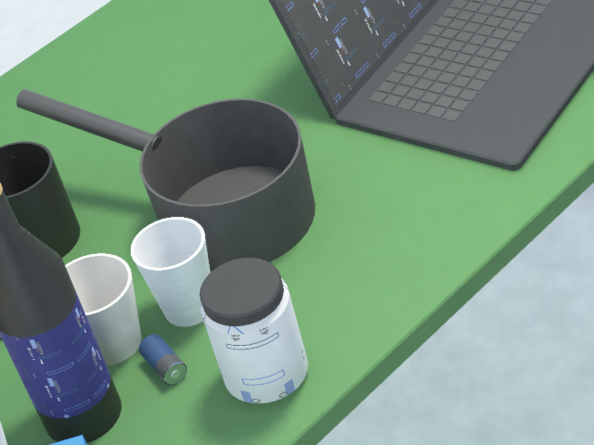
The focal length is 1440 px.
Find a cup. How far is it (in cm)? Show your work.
Location: (99, 291)
Opposite edges: (92, 254), (133, 352)
Apparent span = √((133 − 92)² + (352 − 254)²) = 106 px
Physical span ≈ 10.5 cm
Distance from the camera = focal length × physical span / apparent span = 1440 × 10.5 / 106 = 142.6 cm
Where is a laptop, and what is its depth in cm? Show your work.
Location: (445, 69)
Opposite edges: (314, 85), (581, 85)
Apparent span = 581 − 314 = 267 px
Physical span ≈ 29.3 cm
Distance from the camera = focal length × physical span / apparent span = 1440 × 29.3 / 267 = 158.0 cm
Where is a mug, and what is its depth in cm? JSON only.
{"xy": [41, 199], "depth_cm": 149.0}
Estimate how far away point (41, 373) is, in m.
1.276
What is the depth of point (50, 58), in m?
1.831
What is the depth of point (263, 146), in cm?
156.5
